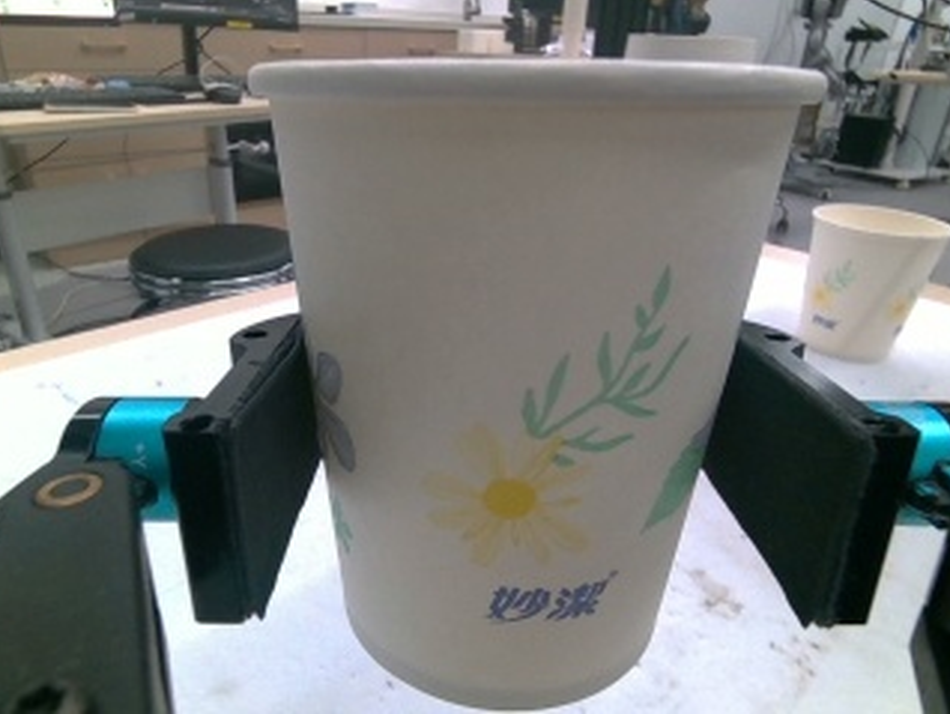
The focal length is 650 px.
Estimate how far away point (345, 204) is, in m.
0.072
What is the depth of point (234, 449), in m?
0.071
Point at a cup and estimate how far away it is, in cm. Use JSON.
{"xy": [879, 243], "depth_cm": 35.4}
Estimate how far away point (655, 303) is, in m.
0.071
